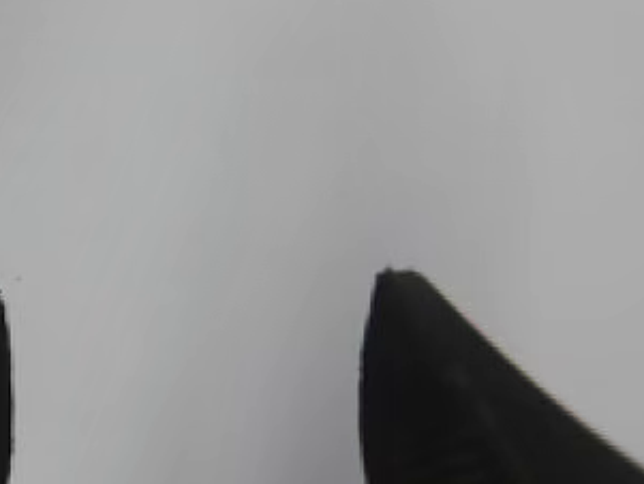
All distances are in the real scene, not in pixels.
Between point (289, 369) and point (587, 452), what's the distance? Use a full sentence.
Point (289, 369) and point (587, 452) are 308 mm apart.
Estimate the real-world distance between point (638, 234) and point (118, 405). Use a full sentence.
In the real scene, point (638, 234) and point (118, 405) are separated by 209 mm, point to point.
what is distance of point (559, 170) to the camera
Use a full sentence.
In camera coordinates, point (559, 170) has a depth of 429 mm.
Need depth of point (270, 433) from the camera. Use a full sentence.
The z-distance from the camera to point (270, 433) is 385 mm.
